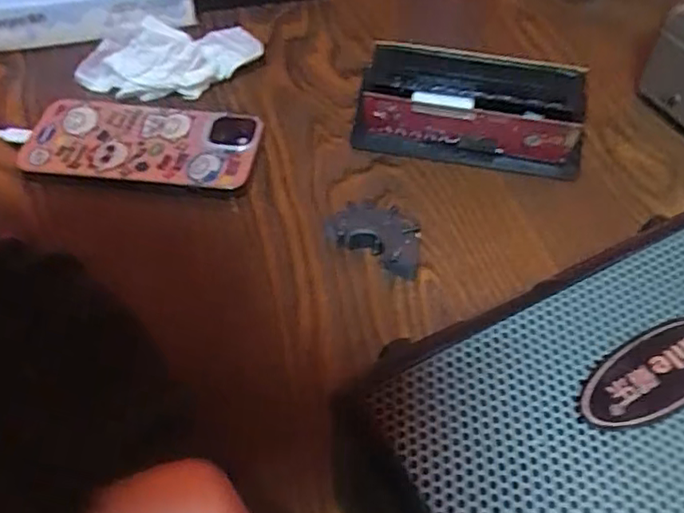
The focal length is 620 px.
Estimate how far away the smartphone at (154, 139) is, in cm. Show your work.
Opposite edges: (30, 134), (256, 156)
Physical span across the view: about 14.7 cm
Span in the image = sqrt((256 - 30)^2 + (156 - 134)^2) = 227 px
Distance from the camera = focal length * physical span / span in the image = 620 * 14.7 / 227 = 40.1 cm
